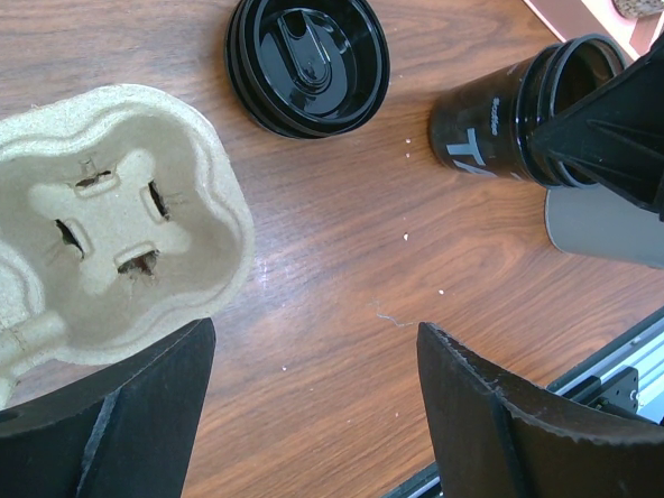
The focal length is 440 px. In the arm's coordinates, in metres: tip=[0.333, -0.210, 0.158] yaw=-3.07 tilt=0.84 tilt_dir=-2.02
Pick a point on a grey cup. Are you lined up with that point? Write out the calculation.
Grey cup: at (611, 227)
Where the gripper would land, going straight down: (246, 289)
Gap right in the image ≈ 0.337 m
Gap up in the image ≈ 0.021 m
Image right, in the arm's axes = (cos(yaw), sin(yaw)) = (cos(-3.07), sin(-3.07)) = (-0.997, -0.072)
Image up, in the arm's axes = (-sin(yaw), cos(yaw)) = (0.072, -0.997)
Move = gap right × image right + gap up × image up = 0.337 × (-0.997, -0.072) + 0.021 × (0.072, -0.997) = (-0.334, -0.045) m
New position = tip + move = (0.333, -0.210) + (-0.334, -0.045) = (-0.001, -0.255) m
Distance to move = √((-0.334)² + (-0.045)²) = 0.337 m
Lined up (within 0.02 m)? 0.337 ≥ 0.02, so no
